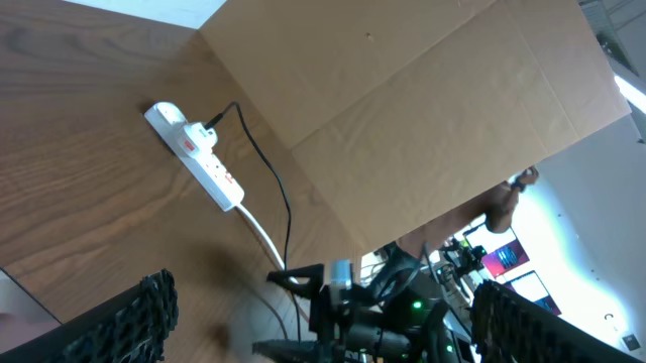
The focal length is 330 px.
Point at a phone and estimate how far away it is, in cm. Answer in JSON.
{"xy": [27, 321], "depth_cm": 25.5}
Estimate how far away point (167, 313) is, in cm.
10.0
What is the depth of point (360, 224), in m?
1.018
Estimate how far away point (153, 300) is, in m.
0.090
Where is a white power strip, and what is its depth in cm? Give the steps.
Location: (165, 116)
Edge pixels: (159, 101), (241, 198)
Size in pixels = √((241 - 159)² + (198 - 101)²) = 127 px
Real size ≈ 20.7 cm
Depth = focal length · real size / size in pixels = 330 · 20.7 / 127 = 53.8 cm
